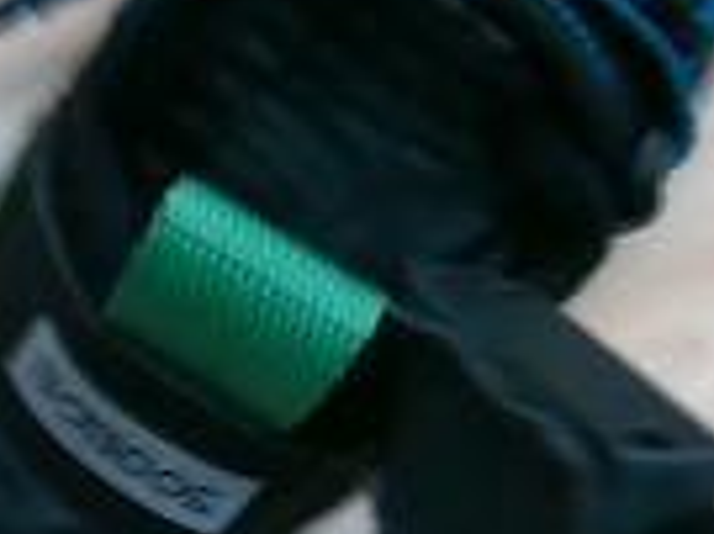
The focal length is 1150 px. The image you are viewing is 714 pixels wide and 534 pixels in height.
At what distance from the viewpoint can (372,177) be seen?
5.33 inches

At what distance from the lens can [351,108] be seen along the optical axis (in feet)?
0.441

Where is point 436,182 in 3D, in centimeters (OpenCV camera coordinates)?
(0.8, -0.9, 13.8)

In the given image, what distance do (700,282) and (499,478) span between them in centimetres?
16.5

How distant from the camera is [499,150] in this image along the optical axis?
5.49 inches

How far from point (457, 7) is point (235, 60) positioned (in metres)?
0.028

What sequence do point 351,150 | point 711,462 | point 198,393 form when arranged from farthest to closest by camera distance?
point 351,150 → point 198,393 → point 711,462

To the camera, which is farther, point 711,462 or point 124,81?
point 124,81

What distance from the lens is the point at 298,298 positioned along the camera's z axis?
103mm

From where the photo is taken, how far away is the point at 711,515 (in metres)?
0.082

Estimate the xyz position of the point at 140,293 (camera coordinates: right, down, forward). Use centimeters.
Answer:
(-2.0, 0.2, 10.4)

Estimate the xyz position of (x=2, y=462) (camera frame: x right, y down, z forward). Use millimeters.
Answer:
(-43, 24, 133)

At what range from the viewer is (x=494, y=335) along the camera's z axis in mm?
97

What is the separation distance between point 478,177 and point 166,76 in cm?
3.9

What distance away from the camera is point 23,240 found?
114mm

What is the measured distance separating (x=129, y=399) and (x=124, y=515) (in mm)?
17

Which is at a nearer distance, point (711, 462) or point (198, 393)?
point (711, 462)

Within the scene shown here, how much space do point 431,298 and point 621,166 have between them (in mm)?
47

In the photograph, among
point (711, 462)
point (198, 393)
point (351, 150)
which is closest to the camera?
point (711, 462)

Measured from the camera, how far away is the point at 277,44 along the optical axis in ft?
0.410

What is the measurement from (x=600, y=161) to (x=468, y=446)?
2.27 inches

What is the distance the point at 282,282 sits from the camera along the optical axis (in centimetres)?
10.3

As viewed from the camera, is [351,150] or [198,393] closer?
[198,393]
